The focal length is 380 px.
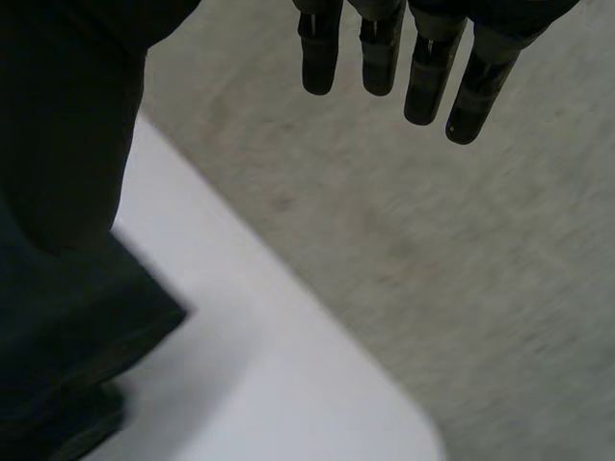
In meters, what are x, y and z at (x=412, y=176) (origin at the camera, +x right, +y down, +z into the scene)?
(0.157, -0.081, 0.571)

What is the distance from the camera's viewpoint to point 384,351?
2.037ft

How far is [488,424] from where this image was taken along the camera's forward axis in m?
0.60

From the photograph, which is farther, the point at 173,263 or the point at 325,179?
the point at 325,179

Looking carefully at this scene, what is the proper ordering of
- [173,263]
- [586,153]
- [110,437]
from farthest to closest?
[586,153] → [173,263] → [110,437]

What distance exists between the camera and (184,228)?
47.5 cm

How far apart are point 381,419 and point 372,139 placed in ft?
1.29

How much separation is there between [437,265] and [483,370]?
0.592 feet

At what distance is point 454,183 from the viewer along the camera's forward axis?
559 millimetres

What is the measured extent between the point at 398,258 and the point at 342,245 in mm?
90

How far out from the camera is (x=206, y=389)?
1.018ft

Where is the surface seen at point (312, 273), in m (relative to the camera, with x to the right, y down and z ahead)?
(0.009, 0.071, 0.629)

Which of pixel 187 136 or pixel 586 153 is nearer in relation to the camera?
pixel 586 153

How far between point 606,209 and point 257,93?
534 millimetres

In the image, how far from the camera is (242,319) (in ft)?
1.39

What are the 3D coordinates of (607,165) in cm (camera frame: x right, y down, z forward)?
(40.6, -8.8, 51.1)

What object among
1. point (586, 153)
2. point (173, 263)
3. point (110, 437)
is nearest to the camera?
point (110, 437)

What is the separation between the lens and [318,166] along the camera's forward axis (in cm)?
60.1

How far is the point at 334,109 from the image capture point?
58.2 centimetres

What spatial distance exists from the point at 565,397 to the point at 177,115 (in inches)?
29.81

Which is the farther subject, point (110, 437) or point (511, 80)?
point (511, 80)

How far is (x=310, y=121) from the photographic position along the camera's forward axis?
0.59m

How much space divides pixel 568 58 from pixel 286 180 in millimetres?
425
